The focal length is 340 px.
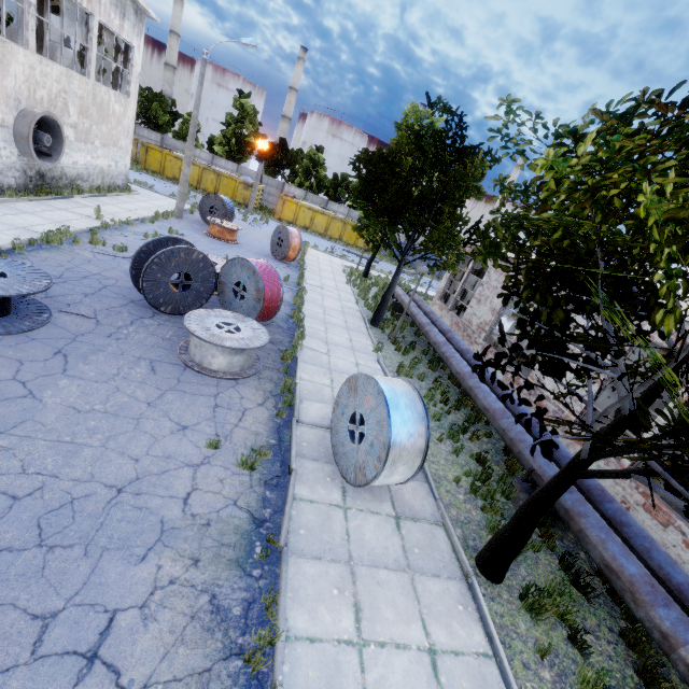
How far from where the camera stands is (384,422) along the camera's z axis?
5.74 meters

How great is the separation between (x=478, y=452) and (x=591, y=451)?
4080 millimetres

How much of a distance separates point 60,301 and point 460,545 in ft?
34.7

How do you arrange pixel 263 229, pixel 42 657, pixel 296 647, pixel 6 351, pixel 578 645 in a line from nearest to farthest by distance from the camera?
pixel 42 657, pixel 296 647, pixel 578 645, pixel 6 351, pixel 263 229

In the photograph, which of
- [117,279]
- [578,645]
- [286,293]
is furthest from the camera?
[286,293]

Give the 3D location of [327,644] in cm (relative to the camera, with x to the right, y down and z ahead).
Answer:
(-20, 362, 416)

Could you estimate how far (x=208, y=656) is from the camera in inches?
145

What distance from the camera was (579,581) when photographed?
6.24m

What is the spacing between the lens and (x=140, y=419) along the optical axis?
6.21m

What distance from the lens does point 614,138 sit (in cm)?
330

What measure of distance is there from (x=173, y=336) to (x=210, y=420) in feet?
11.2

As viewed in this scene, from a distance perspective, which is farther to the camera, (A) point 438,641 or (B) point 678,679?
(B) point 678,679

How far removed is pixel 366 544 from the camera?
18.3ft

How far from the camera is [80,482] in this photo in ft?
15.8

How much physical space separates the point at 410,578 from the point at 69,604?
4362 mm

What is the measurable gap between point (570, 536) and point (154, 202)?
89.5 ft

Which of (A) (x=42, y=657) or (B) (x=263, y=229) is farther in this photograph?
(B) (x=263, y=229)

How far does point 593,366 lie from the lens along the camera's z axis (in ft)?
15.4

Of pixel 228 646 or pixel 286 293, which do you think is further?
pixel 286 293

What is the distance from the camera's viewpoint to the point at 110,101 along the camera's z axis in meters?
19.0

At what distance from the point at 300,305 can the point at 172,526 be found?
10151 mm

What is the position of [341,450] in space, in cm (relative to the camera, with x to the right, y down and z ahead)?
(-5, 212, 689)

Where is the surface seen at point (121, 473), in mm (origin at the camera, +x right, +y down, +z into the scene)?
(-3349, 1928, 5164)
